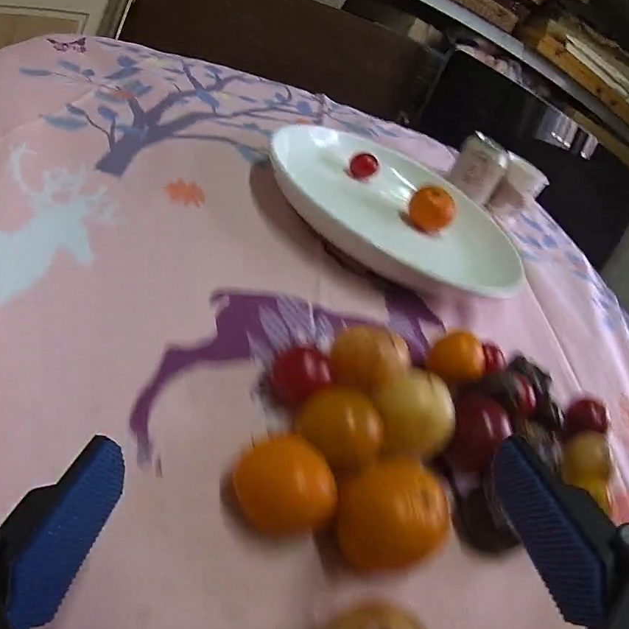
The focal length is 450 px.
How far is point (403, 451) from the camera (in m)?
0.19
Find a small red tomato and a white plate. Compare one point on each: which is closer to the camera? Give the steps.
Small red tomato: at (299, 373), depth ≈ 20.3 cm
White plate: at (471, 257), depth ≈ 41.9 cm
Comparison: 20.3 < 41.9
Closer to the camera: small red tomato
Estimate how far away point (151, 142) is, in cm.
35.4
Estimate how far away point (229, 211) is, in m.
0.32
